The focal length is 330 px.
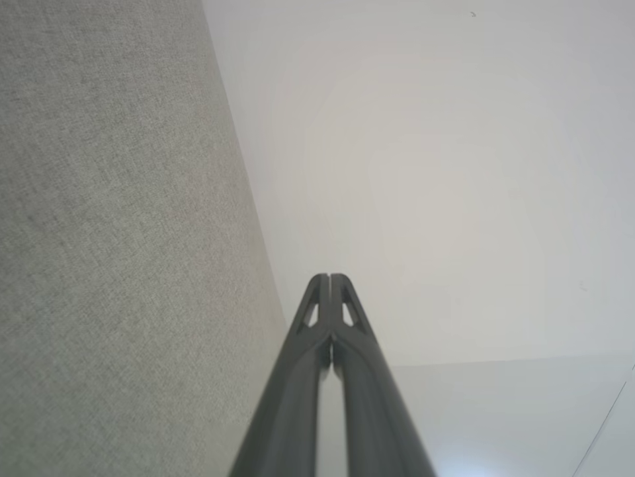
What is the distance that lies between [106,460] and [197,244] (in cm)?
14.9

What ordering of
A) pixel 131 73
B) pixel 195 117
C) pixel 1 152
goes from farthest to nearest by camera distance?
pixel 195 117
pixel 131 73
pixel 1 152

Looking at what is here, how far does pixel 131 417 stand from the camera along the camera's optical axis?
19.5 centimetres

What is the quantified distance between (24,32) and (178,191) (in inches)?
5.01

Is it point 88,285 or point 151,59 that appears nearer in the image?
point 88,285

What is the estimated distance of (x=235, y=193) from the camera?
0.371 metres

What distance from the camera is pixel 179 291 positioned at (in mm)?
243

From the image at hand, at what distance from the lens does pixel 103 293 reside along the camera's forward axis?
0.181m

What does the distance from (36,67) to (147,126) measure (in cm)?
7.7

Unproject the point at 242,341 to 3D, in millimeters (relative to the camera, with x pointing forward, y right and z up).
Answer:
(337, -76, -105)

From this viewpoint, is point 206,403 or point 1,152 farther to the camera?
point 206,403

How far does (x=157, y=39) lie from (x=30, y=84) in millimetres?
132

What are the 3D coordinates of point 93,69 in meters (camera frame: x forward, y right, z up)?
(0.182, -0.125, 0.094)

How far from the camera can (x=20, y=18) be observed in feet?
0.468

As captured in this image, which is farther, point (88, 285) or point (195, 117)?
point (195, 117)

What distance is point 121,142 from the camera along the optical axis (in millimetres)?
200

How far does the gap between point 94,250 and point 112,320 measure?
4.1 cm

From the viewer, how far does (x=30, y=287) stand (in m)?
0.145

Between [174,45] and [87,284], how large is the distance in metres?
0.215

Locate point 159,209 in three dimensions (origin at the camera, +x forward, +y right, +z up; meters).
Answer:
(0.228, -0.109, 0.020)

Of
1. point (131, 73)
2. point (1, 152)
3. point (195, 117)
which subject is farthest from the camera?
point (195, 117)

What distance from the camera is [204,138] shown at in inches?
12.29

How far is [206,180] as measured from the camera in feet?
0.985
